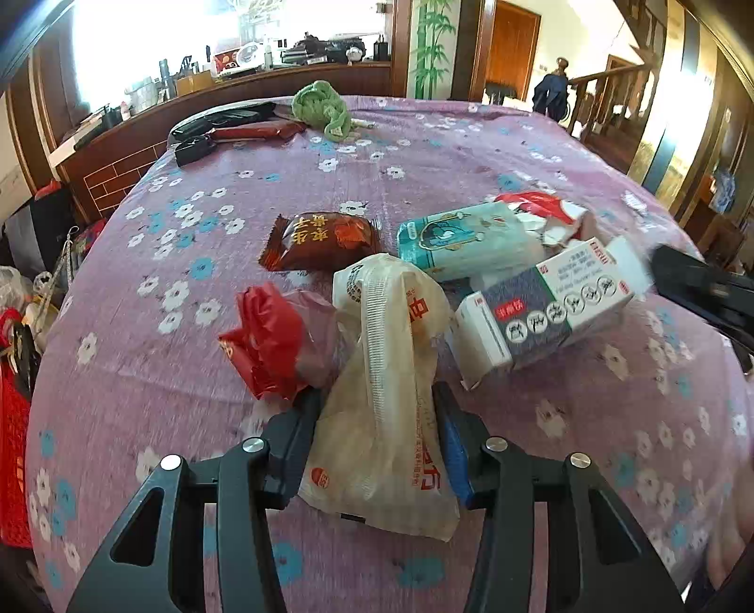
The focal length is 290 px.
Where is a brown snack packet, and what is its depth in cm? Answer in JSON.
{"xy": [325, 240], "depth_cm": 16.0}
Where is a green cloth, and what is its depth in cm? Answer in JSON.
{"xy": [323, 107], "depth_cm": 34.3}
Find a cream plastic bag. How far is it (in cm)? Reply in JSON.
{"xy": [386, 377], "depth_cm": 10.1}
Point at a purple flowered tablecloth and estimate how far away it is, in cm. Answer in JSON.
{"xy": [424, 155], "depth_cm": 30.6}
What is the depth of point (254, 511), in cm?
5.1
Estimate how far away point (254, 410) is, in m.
0.126
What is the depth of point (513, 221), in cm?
15.5
